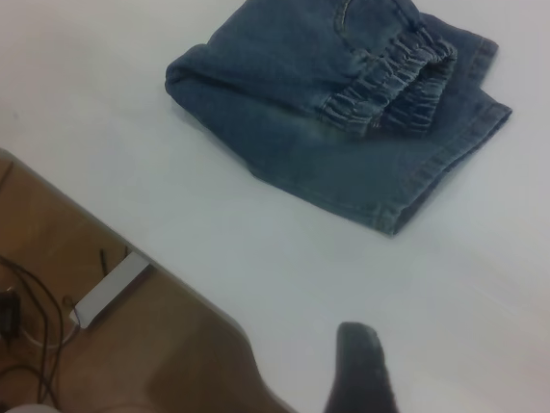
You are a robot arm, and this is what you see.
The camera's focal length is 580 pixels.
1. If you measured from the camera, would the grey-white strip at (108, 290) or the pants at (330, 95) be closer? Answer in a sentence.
Of the grey-white strip at (108, 290) and the pants at (330, 95), nearest the camera position is the pants.
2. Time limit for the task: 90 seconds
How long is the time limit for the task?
90 seconds
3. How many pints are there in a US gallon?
8 pints
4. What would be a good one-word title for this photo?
Denim
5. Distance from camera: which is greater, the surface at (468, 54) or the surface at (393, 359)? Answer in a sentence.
Looking at the surface at (468, 54) and the surface at (393, 359), the one further back is the surface at (468, 54).
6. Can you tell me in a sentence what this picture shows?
A folded pair of blue denim pants with an elastic waistband lies on a white table, with a brown floor, some cables and a white strip visible below.
